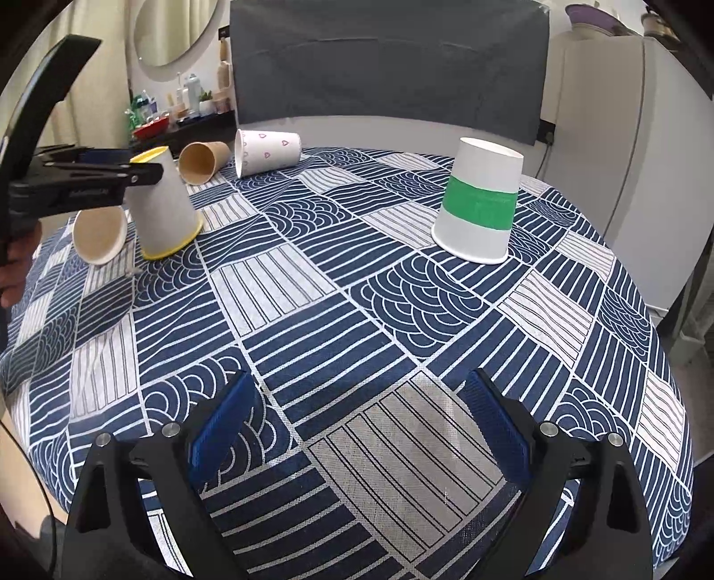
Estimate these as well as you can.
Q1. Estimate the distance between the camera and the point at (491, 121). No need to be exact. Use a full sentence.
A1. The scene depth at the point at (491, 121) is 73 cm.

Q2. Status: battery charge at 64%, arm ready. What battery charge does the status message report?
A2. The battery charge is reported as 64%.

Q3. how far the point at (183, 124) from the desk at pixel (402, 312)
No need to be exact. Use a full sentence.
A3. The estimated distance from the desk at pixel (402, 312) to the point at (183, 124) is 115 cm.

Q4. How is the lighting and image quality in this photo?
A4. The scene is evenly lit and fairly clear, though the wide-angle lens bends the view and the image is a little soft.

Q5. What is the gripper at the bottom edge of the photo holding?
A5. Nothing

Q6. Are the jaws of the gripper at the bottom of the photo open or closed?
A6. The gripper is open, with a wide gap between its jaws.

